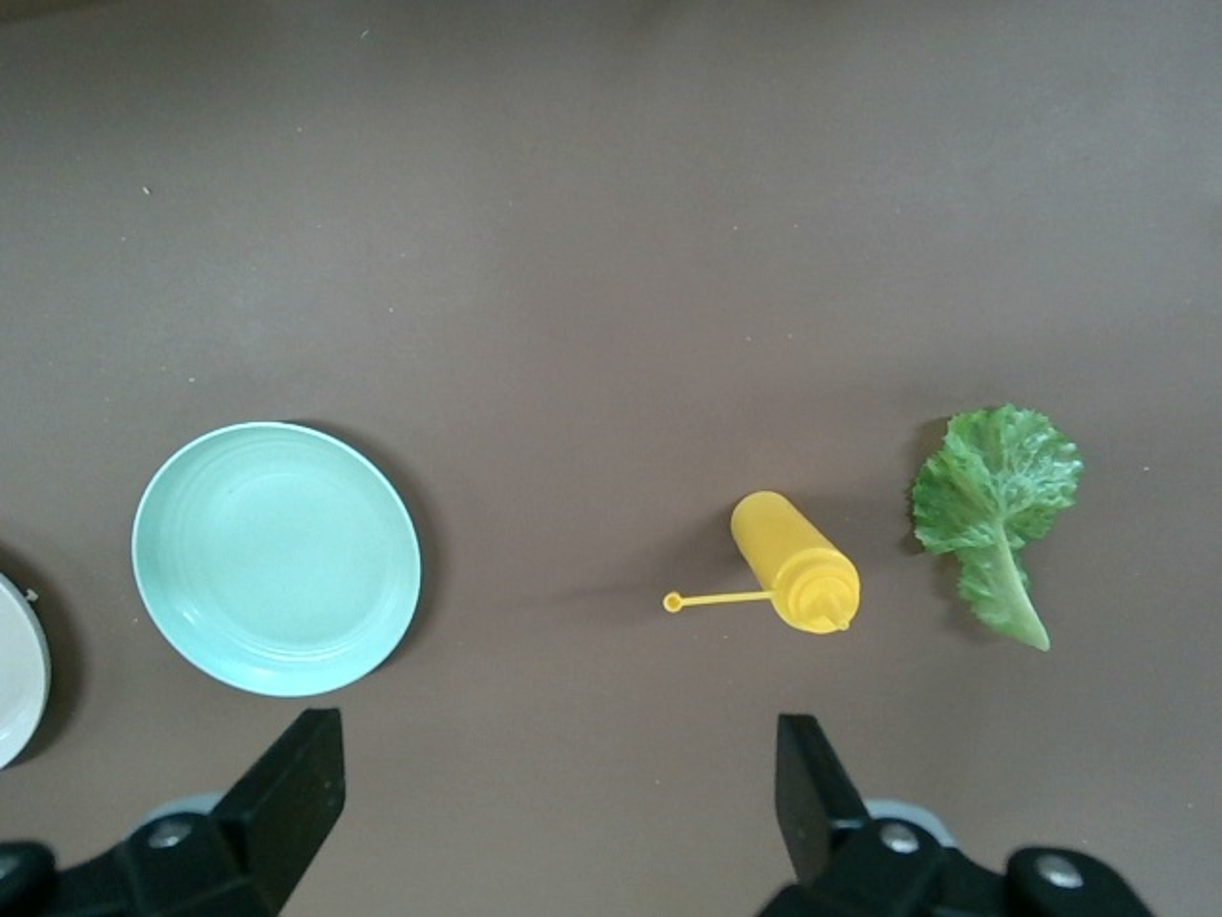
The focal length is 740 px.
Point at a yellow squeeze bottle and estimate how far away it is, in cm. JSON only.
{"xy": [812, 583], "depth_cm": 38.6}
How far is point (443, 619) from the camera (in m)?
0.544
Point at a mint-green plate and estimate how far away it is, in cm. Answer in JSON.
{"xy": [273, 543], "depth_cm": 52.6}
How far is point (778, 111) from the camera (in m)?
0.479
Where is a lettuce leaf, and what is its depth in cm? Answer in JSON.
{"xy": [990, 491], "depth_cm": 50.7}
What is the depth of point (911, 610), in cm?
54.8
